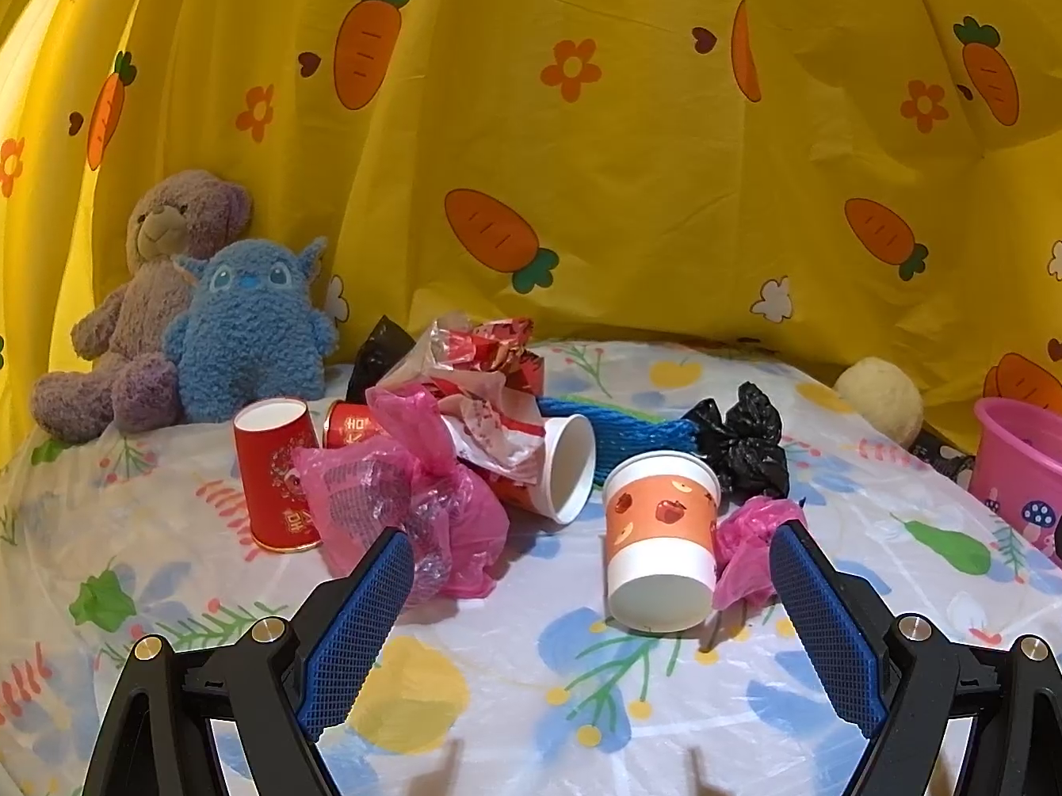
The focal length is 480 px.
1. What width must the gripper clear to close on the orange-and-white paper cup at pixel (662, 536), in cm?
About 5.7 cm, judging by the image.
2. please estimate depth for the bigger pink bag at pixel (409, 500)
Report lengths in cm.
Roughly 22.6 cm.
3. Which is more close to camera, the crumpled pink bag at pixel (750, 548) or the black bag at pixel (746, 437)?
That's the crumpled pink bag.
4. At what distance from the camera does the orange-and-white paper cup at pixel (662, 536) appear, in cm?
The depth is 22.4 cm.
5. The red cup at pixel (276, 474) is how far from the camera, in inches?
Around 9.5 in.
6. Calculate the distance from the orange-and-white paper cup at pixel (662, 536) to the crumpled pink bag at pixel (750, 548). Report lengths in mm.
It's about 43 mm.
